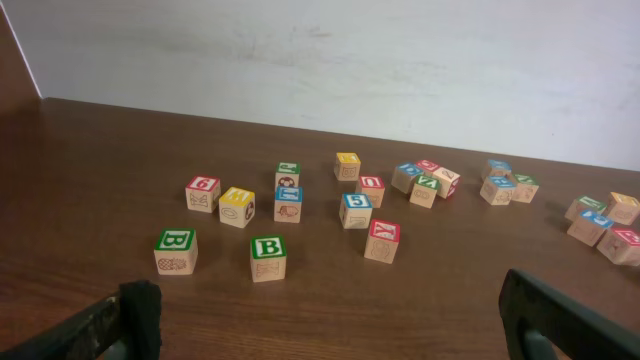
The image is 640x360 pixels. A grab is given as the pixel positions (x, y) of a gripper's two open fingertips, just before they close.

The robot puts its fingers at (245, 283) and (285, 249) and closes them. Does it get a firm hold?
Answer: Yes

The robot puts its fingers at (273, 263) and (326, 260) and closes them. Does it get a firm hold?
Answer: No

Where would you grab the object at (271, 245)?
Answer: [[240, 267], [294, 260]]

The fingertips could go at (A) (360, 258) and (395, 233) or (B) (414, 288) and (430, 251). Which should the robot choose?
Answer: A

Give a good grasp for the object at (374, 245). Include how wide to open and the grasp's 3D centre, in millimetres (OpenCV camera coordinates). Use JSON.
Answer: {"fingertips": [[357, 240], [405, 252]], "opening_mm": 52, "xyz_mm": [64, 71, 351]}

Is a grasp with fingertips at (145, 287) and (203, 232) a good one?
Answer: Yes

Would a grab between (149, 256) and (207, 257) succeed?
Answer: Yes

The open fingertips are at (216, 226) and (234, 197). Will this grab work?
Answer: Yes

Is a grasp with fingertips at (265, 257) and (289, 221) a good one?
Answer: No

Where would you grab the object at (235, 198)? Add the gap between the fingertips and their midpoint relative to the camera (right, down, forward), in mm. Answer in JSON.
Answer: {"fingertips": [[229, 231], [257, 200]], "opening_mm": 63, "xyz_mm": [-89, 39, 373]}

